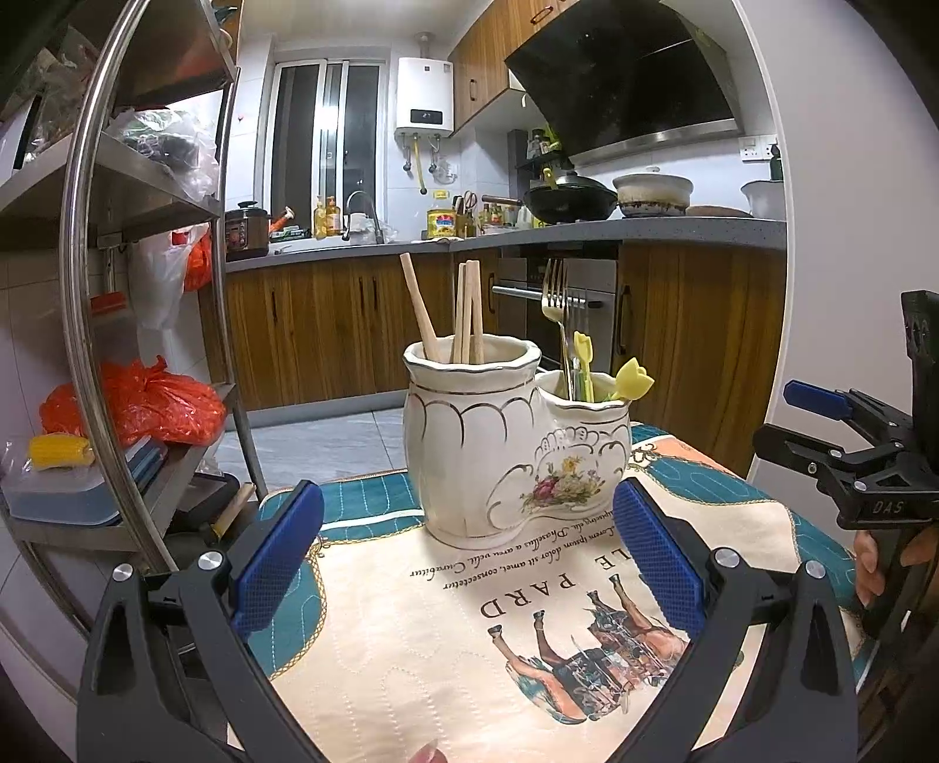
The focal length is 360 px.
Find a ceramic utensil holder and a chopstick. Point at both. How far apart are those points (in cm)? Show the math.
Ceramic utensil holder: pixel (500, 454), depth ≈ 19.9 cm
Chopstick: pixel (432, 348), depth ≈ 24.2 cm
Difference in the image plane ≈ 7.6 cm
Depth difference = 24.2 - 19.9 = 4.3 cm
Distance = √(difference in the image plane² + depth difference²) = √(7.6² + 4.3²) = 8.7 cm
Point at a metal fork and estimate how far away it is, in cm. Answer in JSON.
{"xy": [558, 279], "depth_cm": 90.1}
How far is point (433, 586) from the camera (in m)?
0.20
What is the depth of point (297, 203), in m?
1.82
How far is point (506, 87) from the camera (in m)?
1.20
